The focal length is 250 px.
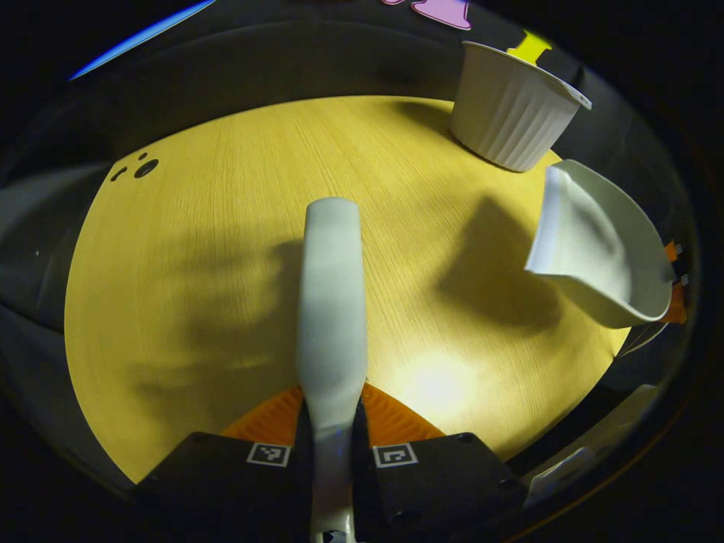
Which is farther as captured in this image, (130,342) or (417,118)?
(417,118)

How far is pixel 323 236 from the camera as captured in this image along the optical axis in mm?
141

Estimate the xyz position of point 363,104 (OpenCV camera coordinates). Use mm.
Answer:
(20, -404, 400)

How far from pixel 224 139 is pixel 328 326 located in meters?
0.422

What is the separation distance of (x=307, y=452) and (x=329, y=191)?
0.282 m

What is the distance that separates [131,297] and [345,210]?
27.0cm

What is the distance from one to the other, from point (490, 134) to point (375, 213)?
10.85 inches

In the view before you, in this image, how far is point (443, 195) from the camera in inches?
11.48

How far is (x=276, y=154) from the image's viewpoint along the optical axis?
0.985ft

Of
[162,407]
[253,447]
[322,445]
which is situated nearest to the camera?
[253,447]

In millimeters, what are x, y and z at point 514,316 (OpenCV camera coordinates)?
(174, 54, 228)

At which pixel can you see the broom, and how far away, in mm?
[331, 302], 121 mm

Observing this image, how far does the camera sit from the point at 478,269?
248 mm

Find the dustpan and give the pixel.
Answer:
[601,253]

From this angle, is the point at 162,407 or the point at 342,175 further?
the point at 342,175

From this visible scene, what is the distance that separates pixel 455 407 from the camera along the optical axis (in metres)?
0.182

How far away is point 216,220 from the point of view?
0.794 ft

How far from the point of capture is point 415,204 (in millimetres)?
279

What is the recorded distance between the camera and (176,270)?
0.682ft
